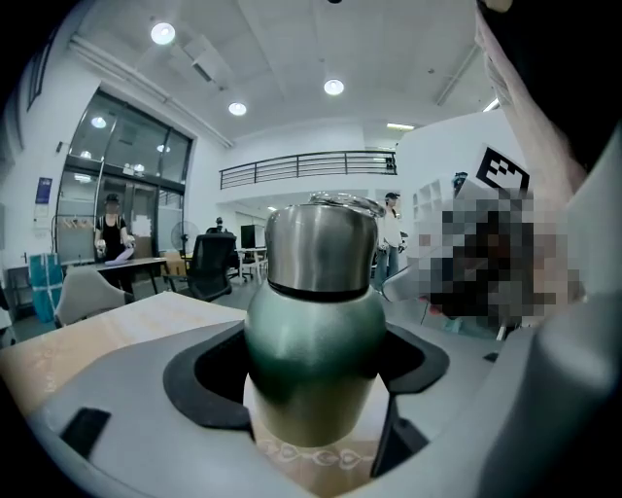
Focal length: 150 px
Query: Where in the image do you see a steel lid, and how far from the camera (in cm)? (Use 'N/A' if it's out of view.)
Result: 321,244, 7.9 cm
